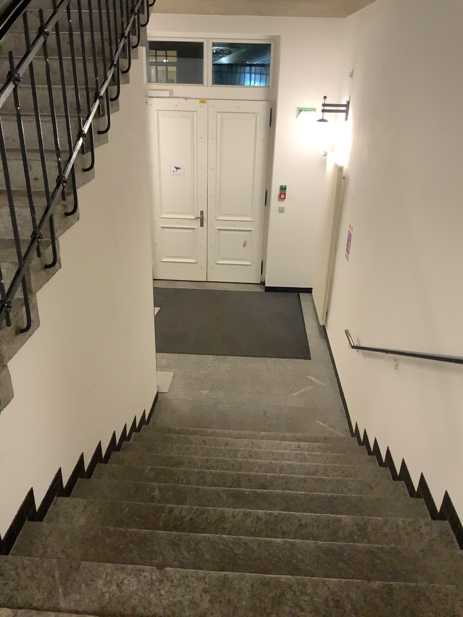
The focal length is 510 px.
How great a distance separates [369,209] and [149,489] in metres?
2.90

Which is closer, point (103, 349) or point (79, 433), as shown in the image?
point (79, 433)

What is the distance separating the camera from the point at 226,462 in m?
3.46

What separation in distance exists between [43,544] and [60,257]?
1.26m

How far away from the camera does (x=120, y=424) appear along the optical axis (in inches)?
151

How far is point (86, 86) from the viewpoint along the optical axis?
96.4 inches

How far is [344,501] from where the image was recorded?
2.79 metres

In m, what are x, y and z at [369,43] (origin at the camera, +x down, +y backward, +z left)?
(-2.30, -4.55, -1.23)

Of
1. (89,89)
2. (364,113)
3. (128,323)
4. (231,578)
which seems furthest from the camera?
(364,113)

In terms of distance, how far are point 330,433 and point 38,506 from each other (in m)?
2.75

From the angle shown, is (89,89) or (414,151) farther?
(414,151)

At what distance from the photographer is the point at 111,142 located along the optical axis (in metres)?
3.26

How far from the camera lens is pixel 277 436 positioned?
14.0ft

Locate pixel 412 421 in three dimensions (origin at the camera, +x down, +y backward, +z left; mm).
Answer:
(709, -3020, -1073)

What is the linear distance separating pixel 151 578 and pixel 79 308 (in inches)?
57.4

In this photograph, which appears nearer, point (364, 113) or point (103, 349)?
point (103, 349)

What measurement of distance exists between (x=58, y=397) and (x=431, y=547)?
6.06 feet

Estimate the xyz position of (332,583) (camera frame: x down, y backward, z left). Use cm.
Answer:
(102, -186, -37)

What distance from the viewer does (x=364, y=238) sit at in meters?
4.50

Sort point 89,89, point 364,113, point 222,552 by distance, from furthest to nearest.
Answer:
point 364,113 > point 89,89 > point 222,552

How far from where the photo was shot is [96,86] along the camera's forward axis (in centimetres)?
248

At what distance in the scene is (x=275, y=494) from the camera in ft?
9.47

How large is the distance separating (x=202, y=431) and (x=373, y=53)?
3532 mm
